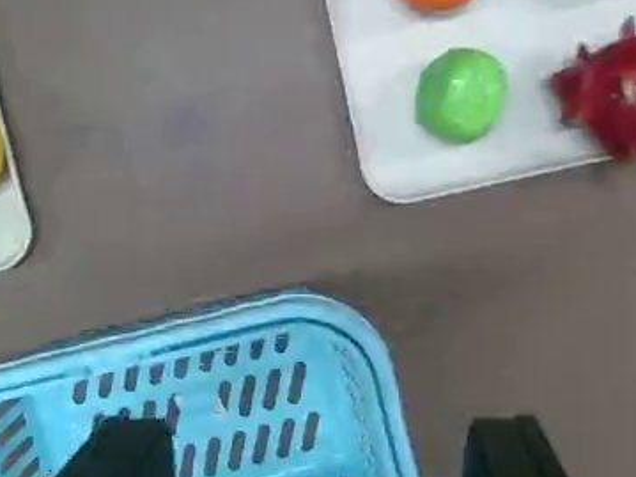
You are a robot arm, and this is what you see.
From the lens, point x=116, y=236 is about fifty-eight centimetres away.
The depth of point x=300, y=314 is forty-one centimetres.
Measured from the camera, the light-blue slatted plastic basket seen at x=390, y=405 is forty-two centimetres away.
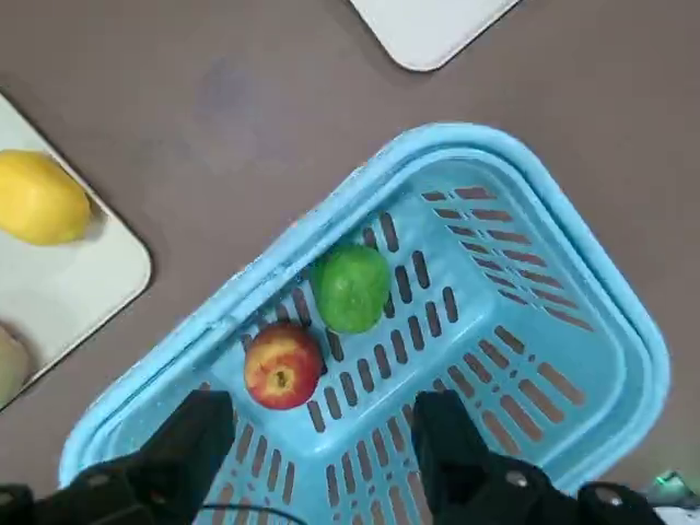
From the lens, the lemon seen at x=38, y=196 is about thirty-one centimetres away.
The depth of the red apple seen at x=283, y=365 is thirty-five centimetres.
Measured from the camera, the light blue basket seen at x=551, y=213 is twenty-three centimetres away.
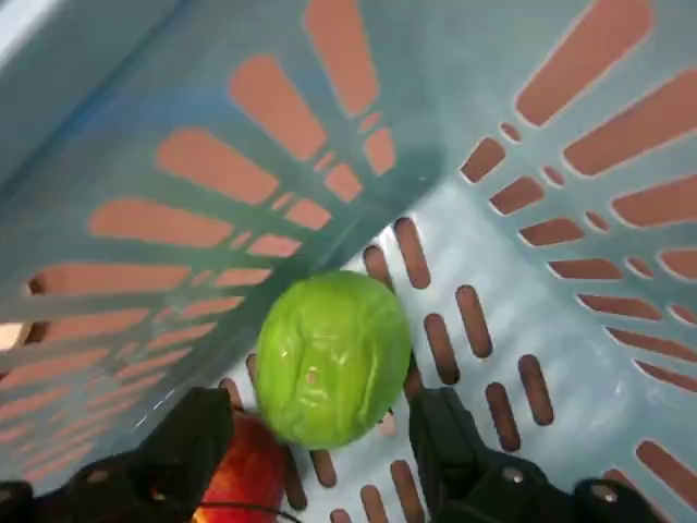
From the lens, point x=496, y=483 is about nine centimetres away.
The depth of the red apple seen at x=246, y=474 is eighteen centimetres.
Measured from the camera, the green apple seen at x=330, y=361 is sixteen centimetres away.
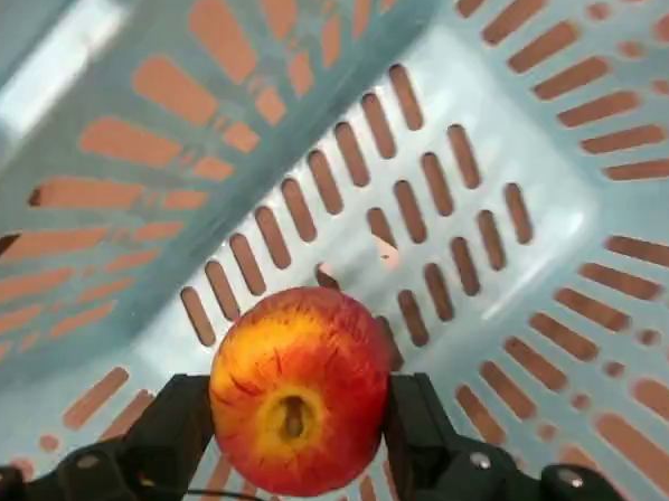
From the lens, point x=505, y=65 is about twenty-two centimetres away.
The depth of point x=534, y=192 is twenty-five centimetres.
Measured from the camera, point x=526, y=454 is eighteen centimetres away.
